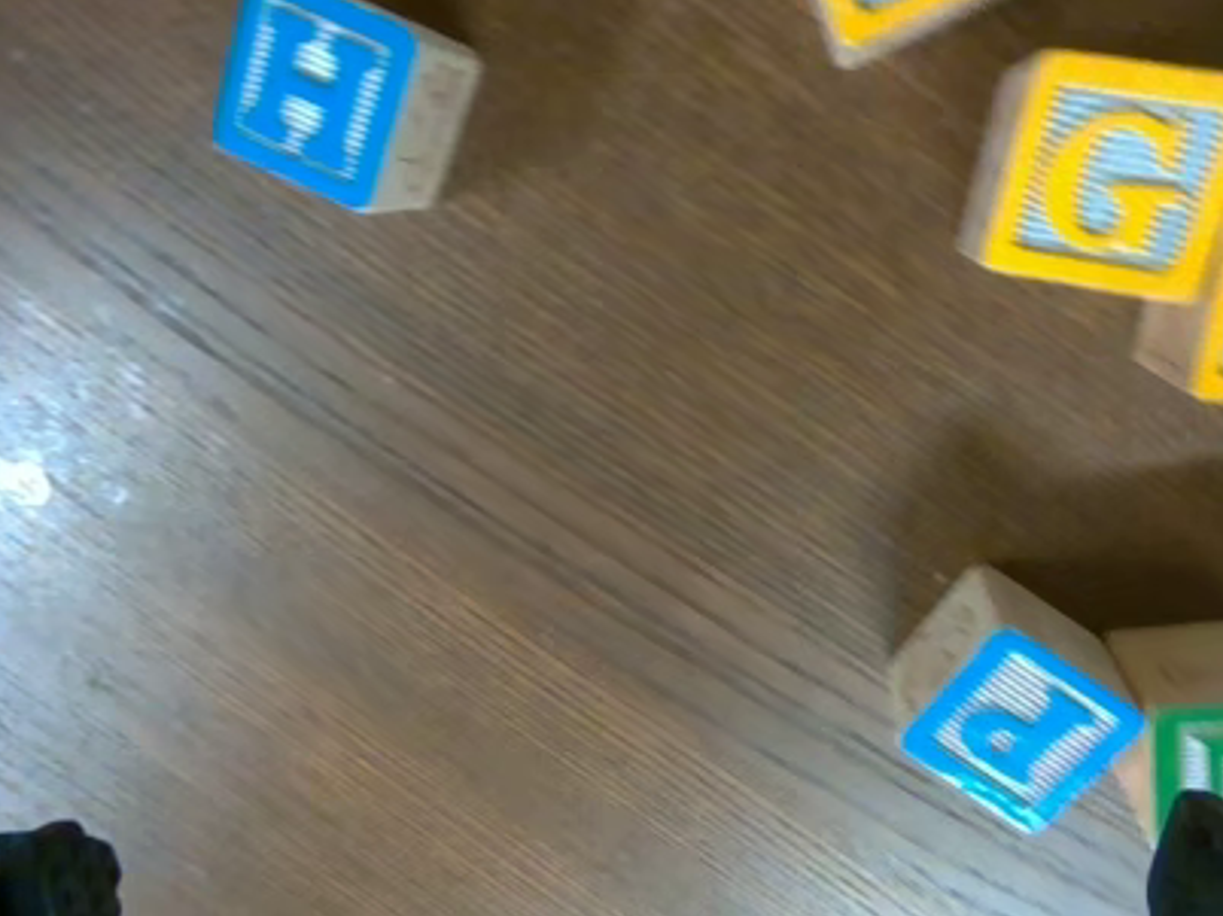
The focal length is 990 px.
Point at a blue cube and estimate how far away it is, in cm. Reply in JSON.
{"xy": [348, 83], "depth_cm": 16.2}
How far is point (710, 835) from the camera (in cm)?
22.7
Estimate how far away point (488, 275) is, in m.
0.198
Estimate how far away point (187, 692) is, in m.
0.247
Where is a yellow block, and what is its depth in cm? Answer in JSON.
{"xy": [1127, 138], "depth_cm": 13.8}
